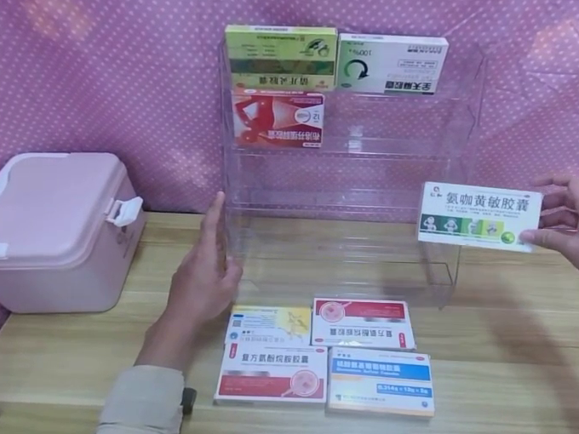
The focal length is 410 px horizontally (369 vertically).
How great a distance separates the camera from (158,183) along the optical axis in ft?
2.321

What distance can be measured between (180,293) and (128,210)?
0.585 feet

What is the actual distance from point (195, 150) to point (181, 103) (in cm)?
8.5

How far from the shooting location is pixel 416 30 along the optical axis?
48.3 centimetres

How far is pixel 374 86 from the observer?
0.512 m

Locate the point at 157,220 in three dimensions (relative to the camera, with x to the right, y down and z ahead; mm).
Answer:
(-221, 7, 711)

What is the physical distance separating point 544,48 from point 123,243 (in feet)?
2.096

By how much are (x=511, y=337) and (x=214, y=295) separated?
1.342 ft

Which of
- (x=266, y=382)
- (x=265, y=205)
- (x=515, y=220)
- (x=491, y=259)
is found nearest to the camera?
(x=515, y=220)

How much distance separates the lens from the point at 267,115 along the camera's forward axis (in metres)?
0.508

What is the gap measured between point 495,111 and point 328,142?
24.6cm

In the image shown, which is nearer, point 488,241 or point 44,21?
point 488,241

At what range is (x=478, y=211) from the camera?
45.1cm

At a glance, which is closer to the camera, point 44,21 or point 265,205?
point 44,21

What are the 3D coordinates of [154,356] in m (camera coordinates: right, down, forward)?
(-0.141, 0.162, 0.438)

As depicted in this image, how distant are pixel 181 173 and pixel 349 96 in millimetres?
292

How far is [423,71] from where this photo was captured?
48.7cm

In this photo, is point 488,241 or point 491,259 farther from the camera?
point 491,259

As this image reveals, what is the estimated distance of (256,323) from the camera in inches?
21.88

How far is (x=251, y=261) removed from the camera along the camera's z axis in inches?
25.90

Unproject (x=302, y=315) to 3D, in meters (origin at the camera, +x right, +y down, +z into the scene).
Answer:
(0.018, 0.151, 0.561)

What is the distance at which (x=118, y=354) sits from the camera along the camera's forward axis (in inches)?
21.92

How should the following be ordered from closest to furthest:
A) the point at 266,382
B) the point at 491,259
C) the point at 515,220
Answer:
the point at 515,220 → the point at 266,382 → the point at 491,259
